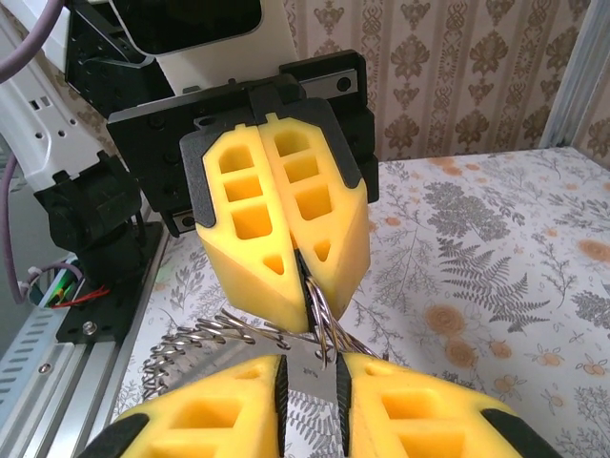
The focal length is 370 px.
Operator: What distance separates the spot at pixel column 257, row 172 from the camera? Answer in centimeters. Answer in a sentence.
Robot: The z-distance from the camera to the spot at pixel column 257, row 172 is 11.3 centimeters.
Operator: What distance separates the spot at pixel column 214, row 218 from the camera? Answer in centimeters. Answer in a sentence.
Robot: The z-distance from the camera to the spot at pixel column 214, row 218 is 10.6 centimeters.
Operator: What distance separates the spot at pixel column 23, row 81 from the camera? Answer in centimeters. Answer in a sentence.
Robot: The z-distance from the camera to the spot at pixel column 23, row 81 is 31.9 centimeters.
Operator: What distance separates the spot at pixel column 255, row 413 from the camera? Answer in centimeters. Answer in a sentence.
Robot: The z-distance from the camera to the spot at pixel column 255, row 413 is 6.3 centimeters.
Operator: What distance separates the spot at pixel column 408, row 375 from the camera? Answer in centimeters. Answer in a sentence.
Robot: The z-distance from the camera to the spot at pixel column 408, row 375 is 7.5 centimeters.
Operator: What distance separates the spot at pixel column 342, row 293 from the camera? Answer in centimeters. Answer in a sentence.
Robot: The z-distance from the camera to the spot at pixel column 342, row 293 is 10.4 centimeters.
